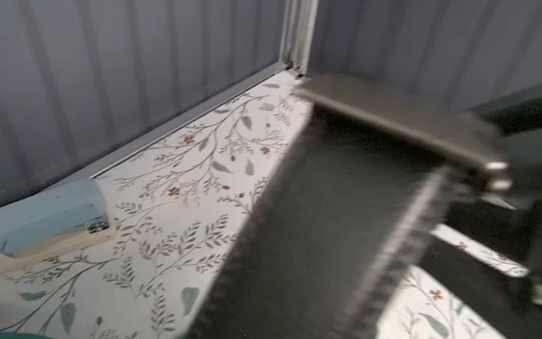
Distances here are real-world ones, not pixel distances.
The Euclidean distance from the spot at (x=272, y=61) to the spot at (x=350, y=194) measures 27.9 in.
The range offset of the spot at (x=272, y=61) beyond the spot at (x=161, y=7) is 9.5 in.
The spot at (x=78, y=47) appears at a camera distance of 18.5 in.
